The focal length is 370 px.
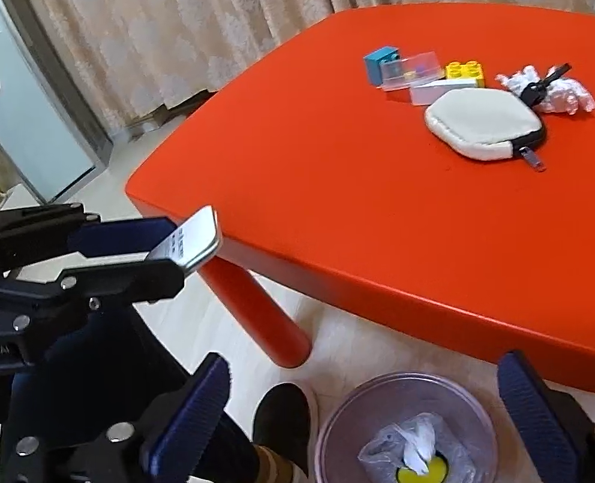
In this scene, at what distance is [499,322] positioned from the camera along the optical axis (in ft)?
0.493

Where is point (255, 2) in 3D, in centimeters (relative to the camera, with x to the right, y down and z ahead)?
(-19.0, -87.3, 115.1)

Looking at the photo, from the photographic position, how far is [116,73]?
1.580m

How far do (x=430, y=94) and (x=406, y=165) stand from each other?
87mm

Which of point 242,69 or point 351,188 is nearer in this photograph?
point 351,188

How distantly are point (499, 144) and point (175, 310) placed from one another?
2.900 feet

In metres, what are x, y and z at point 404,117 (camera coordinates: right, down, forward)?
(0.086, -0.104, 0.285)

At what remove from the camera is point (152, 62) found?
147.6cm

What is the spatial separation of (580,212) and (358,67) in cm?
30.0

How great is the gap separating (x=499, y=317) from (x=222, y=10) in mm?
1485

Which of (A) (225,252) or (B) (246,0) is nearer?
(A) (225,252)

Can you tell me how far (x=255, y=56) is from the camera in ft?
4.397

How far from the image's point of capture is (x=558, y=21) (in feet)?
1.126

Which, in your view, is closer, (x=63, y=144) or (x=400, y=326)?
(x=400, y=326)

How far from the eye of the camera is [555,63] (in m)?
0.275

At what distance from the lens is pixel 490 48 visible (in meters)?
0.332

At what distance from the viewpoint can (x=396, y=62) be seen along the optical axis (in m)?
0.299
